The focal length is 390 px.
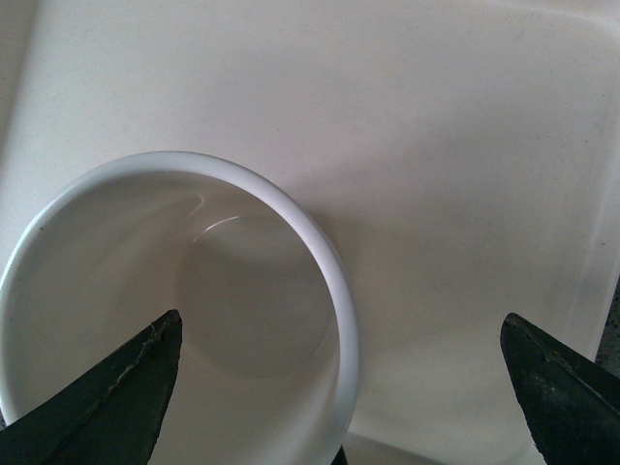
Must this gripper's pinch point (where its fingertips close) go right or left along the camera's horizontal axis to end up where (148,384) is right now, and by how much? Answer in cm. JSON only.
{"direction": "left", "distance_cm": 4.3}

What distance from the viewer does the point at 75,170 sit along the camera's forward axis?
193mm

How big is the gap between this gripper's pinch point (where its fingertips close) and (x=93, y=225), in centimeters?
7.4

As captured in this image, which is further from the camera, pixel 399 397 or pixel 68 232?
pixel 399 397

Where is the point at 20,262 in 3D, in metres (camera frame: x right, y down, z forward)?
(-0.073, 0.006, 0.096)

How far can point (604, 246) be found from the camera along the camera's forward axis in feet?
0.515

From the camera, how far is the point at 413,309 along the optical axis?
0.170 metres

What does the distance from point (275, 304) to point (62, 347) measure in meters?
0.086

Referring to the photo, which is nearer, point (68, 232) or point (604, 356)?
point (68, 232)

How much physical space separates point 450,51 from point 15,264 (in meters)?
0.180

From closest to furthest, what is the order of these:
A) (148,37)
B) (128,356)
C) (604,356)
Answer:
(128,356), (604,356), (148,37)

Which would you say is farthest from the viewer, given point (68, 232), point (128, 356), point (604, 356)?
point (604, 356)

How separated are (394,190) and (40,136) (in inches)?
7.13

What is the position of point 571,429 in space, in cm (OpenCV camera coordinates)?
(5.2, 3.9, 7.6)

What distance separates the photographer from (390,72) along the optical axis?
17.4 centimetres

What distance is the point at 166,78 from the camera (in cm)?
18.7

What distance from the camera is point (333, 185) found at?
176 mm

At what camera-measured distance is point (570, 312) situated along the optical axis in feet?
0.531

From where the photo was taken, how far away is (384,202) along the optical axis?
0.173m

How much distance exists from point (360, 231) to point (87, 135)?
0.474 feet

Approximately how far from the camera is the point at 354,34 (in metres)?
0.176

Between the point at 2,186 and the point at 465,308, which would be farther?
the point at 2,186

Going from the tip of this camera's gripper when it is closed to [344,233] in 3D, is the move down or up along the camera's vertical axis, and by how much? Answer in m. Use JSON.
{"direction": "up", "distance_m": 0.024}

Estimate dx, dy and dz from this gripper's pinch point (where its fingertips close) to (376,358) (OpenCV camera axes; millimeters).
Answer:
(22, 32, 71)

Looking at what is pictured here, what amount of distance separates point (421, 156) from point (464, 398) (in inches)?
4.24

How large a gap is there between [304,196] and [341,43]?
73mm

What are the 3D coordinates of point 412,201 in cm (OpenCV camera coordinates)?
(4.5, -1.6, 17.2)
